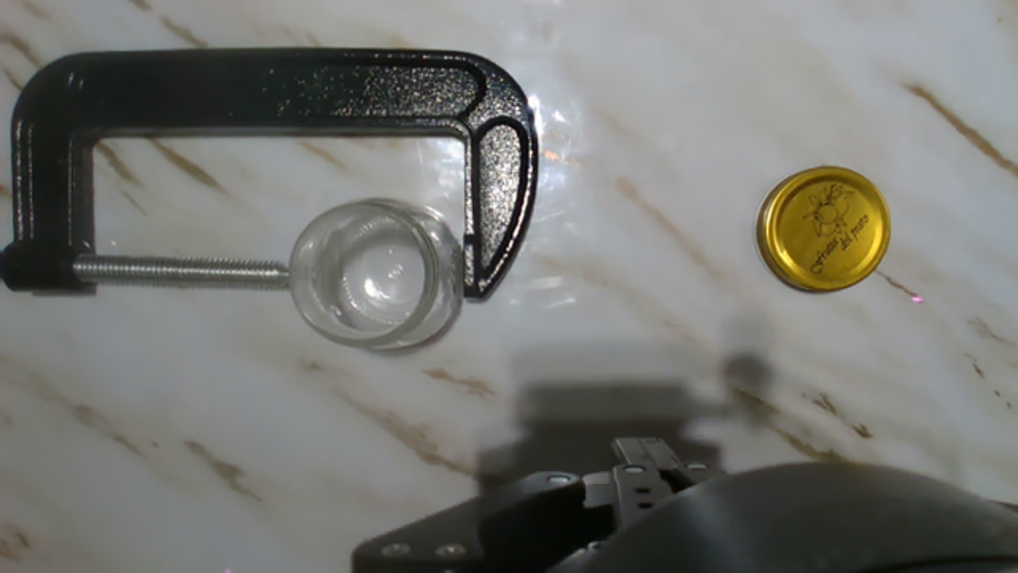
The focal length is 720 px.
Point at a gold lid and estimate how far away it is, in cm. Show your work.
Location: (824, 220)
Edge pixels: (757, 229), (889, 229)
Span in pixels = 889 - 757 = 132 px
True span ≈ 7.3 cm
Distance = focal length * true span / span in pixels = 720 * 7.3 / 132 = 39.8 cm
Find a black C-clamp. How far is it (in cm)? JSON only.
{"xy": [193, 93], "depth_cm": 40.8}
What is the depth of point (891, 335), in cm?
42.6
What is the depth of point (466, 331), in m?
0.427
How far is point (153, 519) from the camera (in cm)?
43.1
